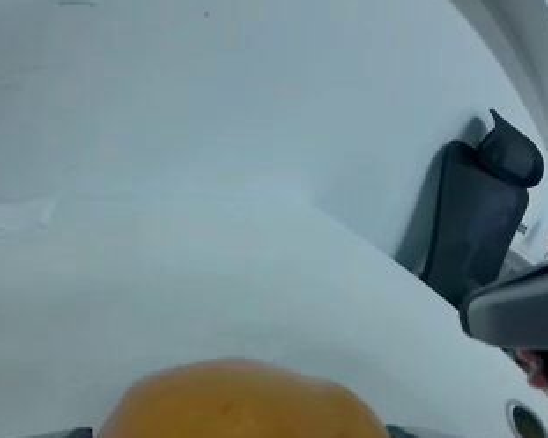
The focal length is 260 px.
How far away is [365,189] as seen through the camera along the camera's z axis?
64.6cm

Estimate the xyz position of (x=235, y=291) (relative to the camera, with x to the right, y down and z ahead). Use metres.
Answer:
(-0.035, 0.065, 0.234)

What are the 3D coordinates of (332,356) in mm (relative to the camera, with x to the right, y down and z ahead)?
(48, 105, 188)

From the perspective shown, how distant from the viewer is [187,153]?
42.6 centimetres

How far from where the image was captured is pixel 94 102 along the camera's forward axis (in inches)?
13.06

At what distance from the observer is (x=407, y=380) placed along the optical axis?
0.181m

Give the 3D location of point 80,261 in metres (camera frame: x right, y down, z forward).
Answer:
(-0.186, 0.031, 0.218)

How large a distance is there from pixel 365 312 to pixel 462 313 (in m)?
0.151

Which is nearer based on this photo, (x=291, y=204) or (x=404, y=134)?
(x=291, y=204)

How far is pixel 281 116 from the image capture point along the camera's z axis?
0.478 m

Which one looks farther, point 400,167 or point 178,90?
point 400,167

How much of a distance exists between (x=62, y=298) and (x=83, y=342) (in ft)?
0.181

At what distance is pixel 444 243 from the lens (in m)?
0.731

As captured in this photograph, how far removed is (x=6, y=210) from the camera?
0.275 meters

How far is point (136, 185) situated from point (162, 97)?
0.456 ft

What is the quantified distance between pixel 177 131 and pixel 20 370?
0.376 m

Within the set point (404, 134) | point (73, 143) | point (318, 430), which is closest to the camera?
point (318, 430)

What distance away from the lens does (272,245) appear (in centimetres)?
34.1

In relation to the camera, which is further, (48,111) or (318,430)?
(48,111)

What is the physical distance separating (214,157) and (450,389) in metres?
0.446

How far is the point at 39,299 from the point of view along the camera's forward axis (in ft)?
0.524

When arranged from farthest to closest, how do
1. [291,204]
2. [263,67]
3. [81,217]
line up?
[291,204] → [263,67] → [81,217]

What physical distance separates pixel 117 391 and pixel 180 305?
0.294ft
